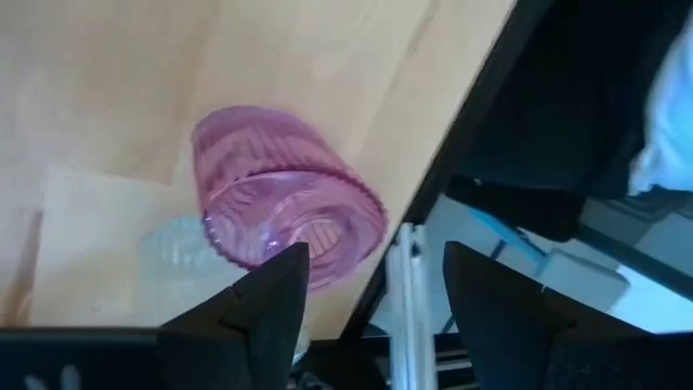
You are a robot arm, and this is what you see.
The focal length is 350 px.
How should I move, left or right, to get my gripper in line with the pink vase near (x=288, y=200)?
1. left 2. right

1

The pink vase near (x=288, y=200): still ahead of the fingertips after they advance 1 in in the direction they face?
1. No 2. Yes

1

